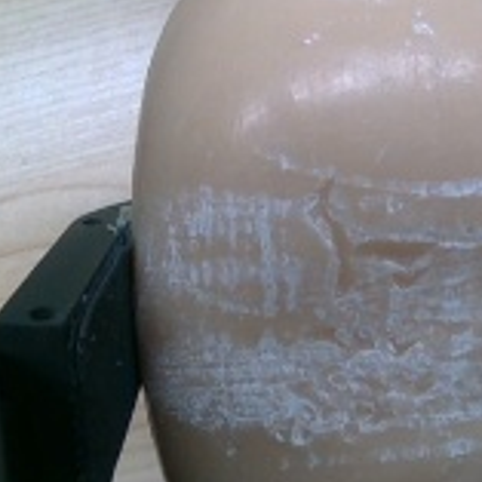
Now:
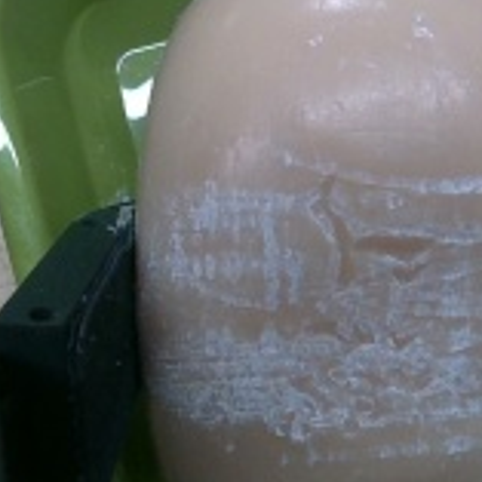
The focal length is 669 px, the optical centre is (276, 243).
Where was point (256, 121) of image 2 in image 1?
moved
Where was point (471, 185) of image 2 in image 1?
moved
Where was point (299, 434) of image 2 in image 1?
moved
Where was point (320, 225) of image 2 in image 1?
moved
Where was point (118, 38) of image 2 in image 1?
out of view
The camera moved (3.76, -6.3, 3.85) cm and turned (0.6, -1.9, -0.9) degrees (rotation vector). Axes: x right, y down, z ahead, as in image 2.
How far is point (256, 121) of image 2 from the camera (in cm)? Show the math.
Same point in image 1: it moved, so can't triangulate
Estimated depth ≈ 6.8 cm
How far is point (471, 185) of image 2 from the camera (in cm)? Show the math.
Same point in image 1: it moved, so can't triangulate
Estimated depth ≈ 6.8 cm
